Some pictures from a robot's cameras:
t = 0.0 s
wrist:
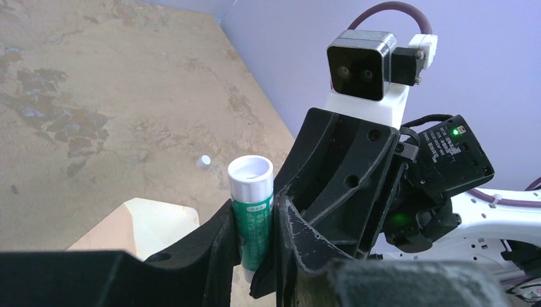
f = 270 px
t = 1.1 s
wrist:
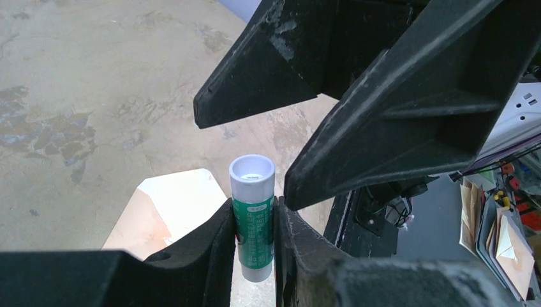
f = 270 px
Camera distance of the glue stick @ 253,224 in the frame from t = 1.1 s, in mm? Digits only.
123
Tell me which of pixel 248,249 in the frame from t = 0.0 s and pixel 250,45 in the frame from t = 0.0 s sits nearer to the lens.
pixel 248,249 in the frame from t = 0.0 s
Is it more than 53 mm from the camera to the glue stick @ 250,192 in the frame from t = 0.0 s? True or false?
True.
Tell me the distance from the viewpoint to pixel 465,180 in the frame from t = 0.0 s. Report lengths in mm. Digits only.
214
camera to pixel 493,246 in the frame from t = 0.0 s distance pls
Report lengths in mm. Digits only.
413
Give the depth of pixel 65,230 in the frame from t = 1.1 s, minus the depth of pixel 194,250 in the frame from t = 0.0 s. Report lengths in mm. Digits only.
255
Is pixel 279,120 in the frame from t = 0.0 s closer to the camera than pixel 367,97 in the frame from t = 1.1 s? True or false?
False.
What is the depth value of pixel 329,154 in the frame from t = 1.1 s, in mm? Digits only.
73
